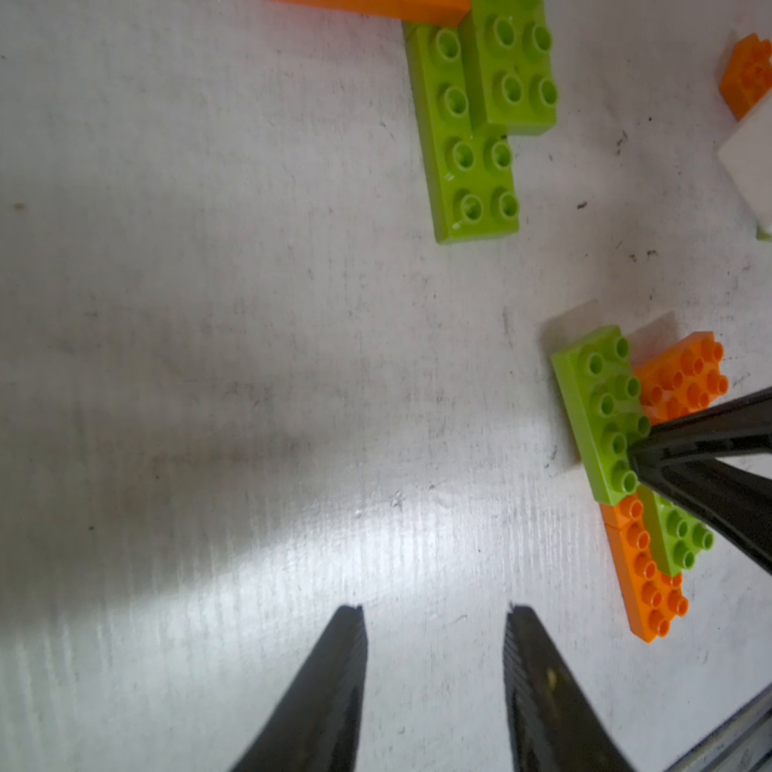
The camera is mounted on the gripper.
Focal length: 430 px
Q: If the image is revealed gradually from the bottom up, which of the lime-green brick at (474,204) or the small green square brick at (599,387) appears first?
A: the small green square brick
Q: Pulled directly away from the camera, would the lime-green brick at (474,204) lead the way ahead of the orange brick at (753,73)?
A: no
Q: After exchanging the positions of the lime-green brick at (474,204) and the orange brick at (753,73), would the camera see the orange brick at (753,73) as the more distant of the two?
A: no
Q: To crop this photo so the lime-green brick at (474,204) is cut out but the small green square brick at (599,387) stays in, which side should be trimmed: right or left?
A: left
Q: Suppose a bug flipped the camera feed horizontally. Would the small green square brick at (599,387) then show up to the left or right of the orange brick at (753,73)?
A: right
Q: If the orange brick at (753,73) and the lime-green brick at (474,204) swapped places, which one would move rightward in the picture, the orange brick at (753,73) or the lime-green brick at (474,204)?
A: the lime-green brick
